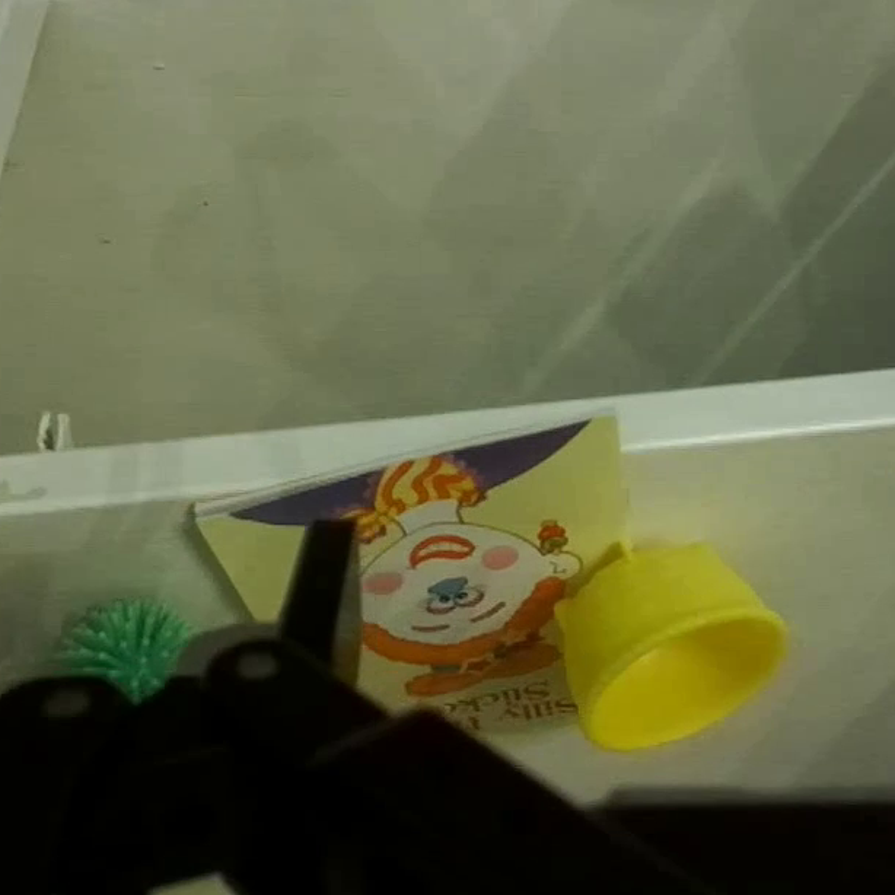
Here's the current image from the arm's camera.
Express, in the camera's frame, the shift needed to bring the picture booklet at (458, 593) to the location of the green spiky ball at (127, 643): left/right, up/down, forward/back. (in centimeters) Use signs: + is right and down and forward.
-8.1, 0.7, -3.2

in this photo, which way does the yellow bowl at (672, 643) have to slide to end up at the picture booklet: right or left?
left

With the gripper camera view in mind, would the yellow bowl at (672, 643) be narrower than 2.4cm? Write 1 for yes and 0 for no.
0

